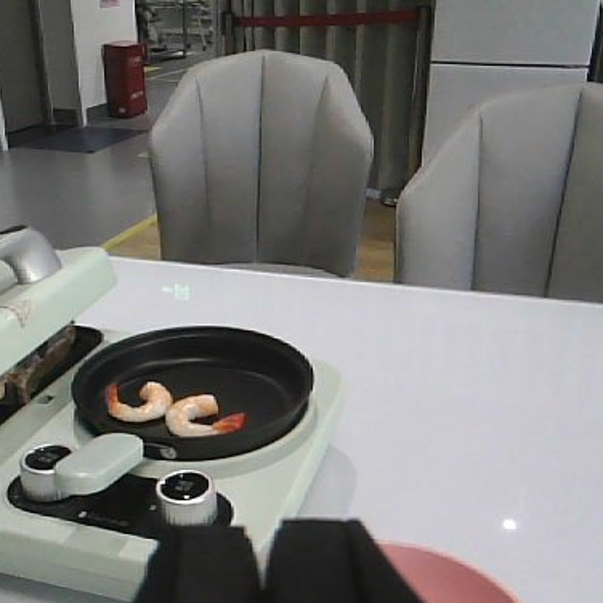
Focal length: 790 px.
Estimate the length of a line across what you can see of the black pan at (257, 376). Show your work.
True size ≈ 15.8 cm
Edge pixels: (72, 393), (308, 393)
Size in pixels = 308 − 72 = 236 px
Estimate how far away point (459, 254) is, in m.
1.285
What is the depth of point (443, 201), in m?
1.259
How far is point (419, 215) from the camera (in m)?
1.250
